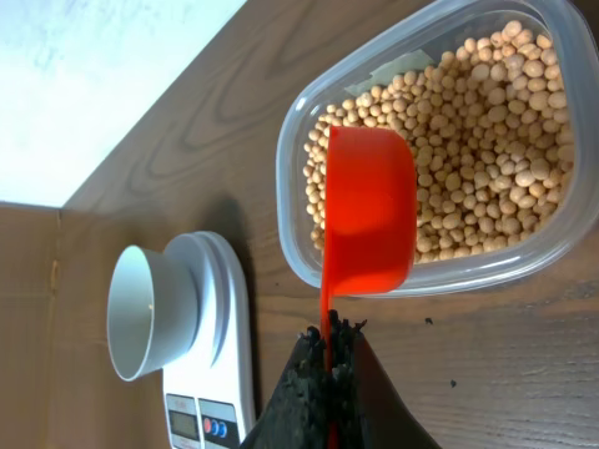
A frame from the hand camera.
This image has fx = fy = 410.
Input: need distance the spot at (482, 107) to the spot at (372, 399)
Answer in m.
Output: about 0.149 metres
Input: The spot at (482, 107) — depth? Answer in m.
Output: about 0.171 metres
Input: If I'm looking through this camera, how far away is the spot at (419, 299)? Answer in m.
Output: about 0.242 metres
Input: the spot at (162, 38) or the spot at (49, 171) nearer to camera
Output: the spot at (162, 38)
Input: Please tell me the depth of the spot at (372, 399) as seen from the camera. Answer in m.
Output: about 0.064 metres
Input: Could you tell me how far apart the spot at (49, 171) and the spot at (585, 294) really are? Answer in m.
Output: about 0.954 metres
Input: The spot at (112, 192) and the spot at (585, 294): which of them is farther from the lens?
Output: the spot at (112, 192)
Input: what's the real distance the spot at (162, 38) to the spot at (112, 192)
Answer in m.
Output: about 0.348 metres
